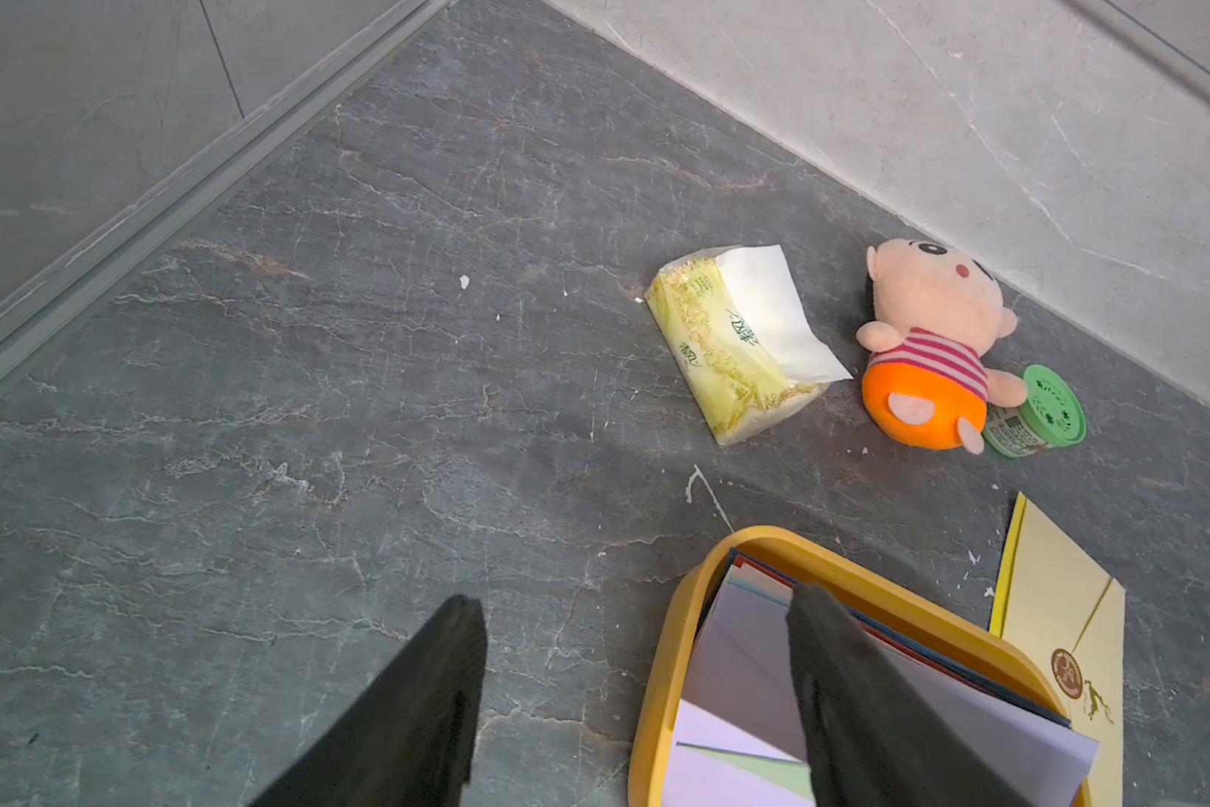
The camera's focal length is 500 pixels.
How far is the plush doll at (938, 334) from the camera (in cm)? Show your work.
Actual size ≈ 16.0 cm
Edges: (929, 241), (950, 448)
Size in pixels = sqrt((950 - 929)^2 + (448 - 241)^2) = 208 px
Distance from the camera = focal length * actual size / size in pixels = 500 * 16.0 / 208 = 38.5 cm
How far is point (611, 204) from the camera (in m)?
0.43
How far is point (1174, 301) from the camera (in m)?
0.58
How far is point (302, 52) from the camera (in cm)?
42.1
